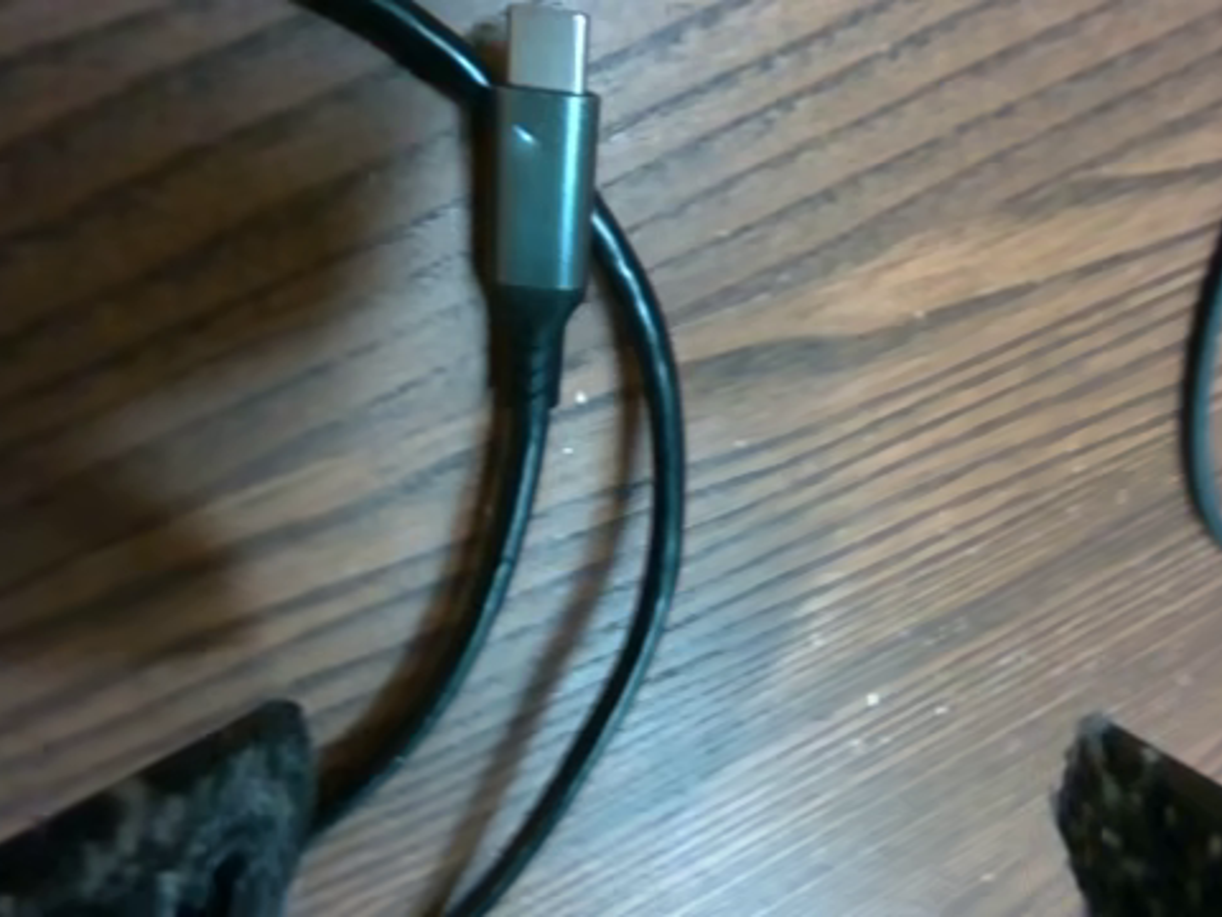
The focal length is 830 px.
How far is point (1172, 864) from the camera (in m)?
0.075
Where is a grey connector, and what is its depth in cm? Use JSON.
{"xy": [546, 126], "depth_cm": 8.8}
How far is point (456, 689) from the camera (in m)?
0.117
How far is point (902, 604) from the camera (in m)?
0.152
